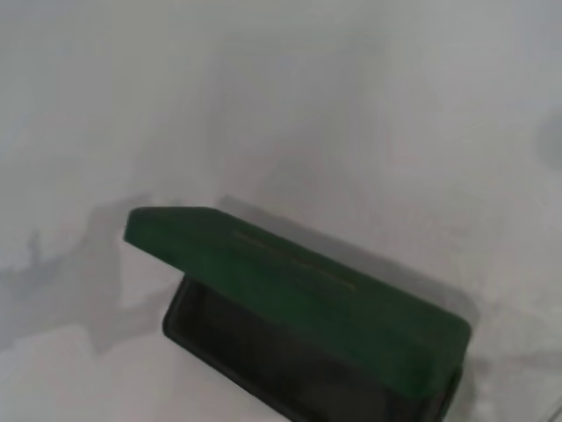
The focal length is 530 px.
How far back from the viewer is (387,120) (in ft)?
0.97

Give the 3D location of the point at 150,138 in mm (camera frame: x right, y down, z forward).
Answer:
(-99, -54, 388)

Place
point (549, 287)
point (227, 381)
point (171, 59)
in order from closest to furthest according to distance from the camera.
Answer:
point (549, 287) < point (227, 381) < point (171, 59)

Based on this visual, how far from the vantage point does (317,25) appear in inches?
13.42

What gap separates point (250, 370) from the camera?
29.3 centimetres

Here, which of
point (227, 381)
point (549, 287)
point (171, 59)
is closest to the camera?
point (549, 287)

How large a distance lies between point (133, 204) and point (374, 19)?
8.01 inches

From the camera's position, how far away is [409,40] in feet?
1.00

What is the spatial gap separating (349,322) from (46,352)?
0.27 metres

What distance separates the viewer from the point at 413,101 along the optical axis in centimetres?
29.2

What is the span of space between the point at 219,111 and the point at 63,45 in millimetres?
203

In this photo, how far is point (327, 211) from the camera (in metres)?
0.30

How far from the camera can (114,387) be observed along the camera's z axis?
1.139 feet

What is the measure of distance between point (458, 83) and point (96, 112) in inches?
11.06

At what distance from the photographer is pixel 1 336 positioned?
0.41 m

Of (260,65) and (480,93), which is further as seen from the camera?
(260,65)

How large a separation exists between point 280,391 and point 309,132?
0.15 meters

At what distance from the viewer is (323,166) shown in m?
0.31

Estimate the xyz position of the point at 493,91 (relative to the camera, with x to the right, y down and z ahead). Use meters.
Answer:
(0.105, -0.062, 0.273)

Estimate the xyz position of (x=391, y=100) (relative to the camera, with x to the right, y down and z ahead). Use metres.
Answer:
(0.058, -0.063, 0.299)

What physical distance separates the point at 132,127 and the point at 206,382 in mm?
197

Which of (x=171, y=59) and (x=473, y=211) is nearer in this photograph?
(x=473, y=211)
